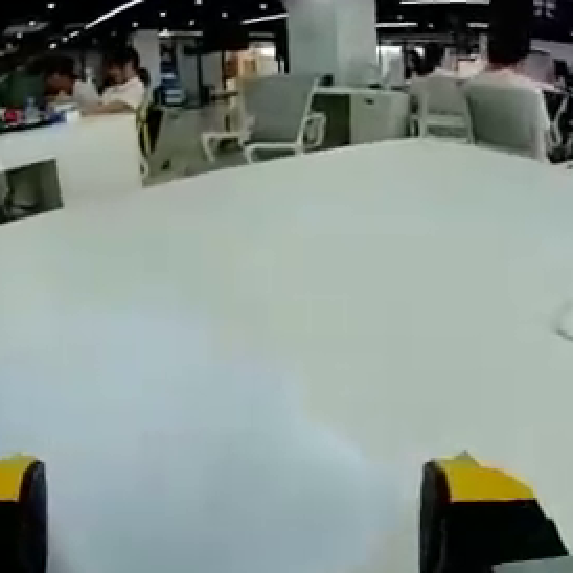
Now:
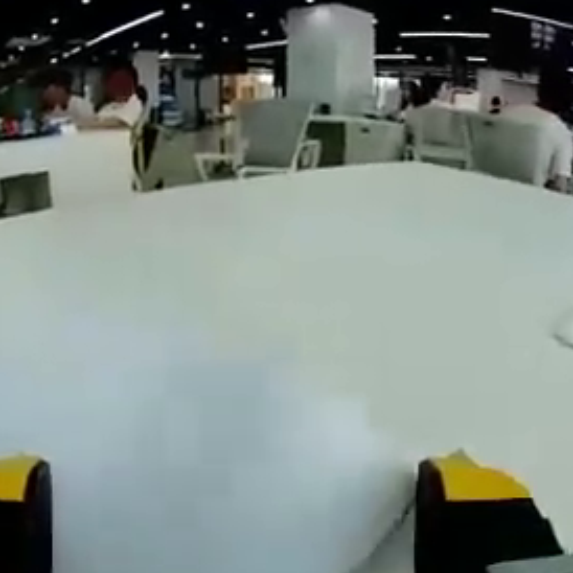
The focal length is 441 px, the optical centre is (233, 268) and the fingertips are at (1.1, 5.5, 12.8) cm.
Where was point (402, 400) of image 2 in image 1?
[406, 405]
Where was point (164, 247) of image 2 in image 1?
[173, 249]
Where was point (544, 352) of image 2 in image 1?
[545, 347]
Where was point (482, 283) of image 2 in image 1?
[485, 275]
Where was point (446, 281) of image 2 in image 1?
[450, 275]
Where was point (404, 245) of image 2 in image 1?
[410, 237]
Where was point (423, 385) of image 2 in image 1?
[426, 389]
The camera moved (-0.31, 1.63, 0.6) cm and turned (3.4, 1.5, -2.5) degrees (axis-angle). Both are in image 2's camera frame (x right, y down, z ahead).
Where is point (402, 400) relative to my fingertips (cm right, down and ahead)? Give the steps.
In image 1: (406, 405)
Lens distortion: large, but it has little effect on this depth
Without the rotation = (406, 405) rotated by (-3.4, -1.5, 2.5) degrees = (390, 440)
Parallax in y = 440 - 400 = 40 px
Pixels from centre = 440 - 268 = 172 px
Depth = (focal length * move down - pixels from centre * move ahead) / parallax = (441 * 1.63 - 172 * 0.6) / 40 = (718.83 - 103.2) / 40 = 615.63 / 40 = 15.4 cm
Right of the camera ≈ 6.5 cm
Down from the camera ≈ 5.0 cm
Offset = (right, down, depth) - fingertips = (6.5, 5.0, 15.4) - (1.1, 5.5, 12.8) = (5.4, -0.5, 2.6) cm
Is that point where the fingertips would close? no
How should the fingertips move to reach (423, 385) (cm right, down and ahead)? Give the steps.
In image 1: (426, 389)
Lens distortion: large, but it has little effect on this depth
Without the rotation = (426, 389) rotated by (-3.4, -1.5, 2.5) degrees = (410, 424)
Parallax in y = 424 - 385 = 39 px
Pixels from centre = 424 - 268 = 156 px
Depth = (focal length * move down - pixels from centre * move ahead) / parallax = (441 * 1.63 - 156 * 0.6) / 39 = (718.83 - 93.6) / 39 = 625.23 / 39 = 16.0 cm
Right of the camera ≈ 7.6 cm
Down from the camera ≈ 4.7 cm
Offset = (right, down, depth) - fingertips = (7.6, 4.7, 16.0) - (1.1, 5.5, 12.8) = (6.5, -0.8, 3.2) cm
Is that point where the fingertips would close? no
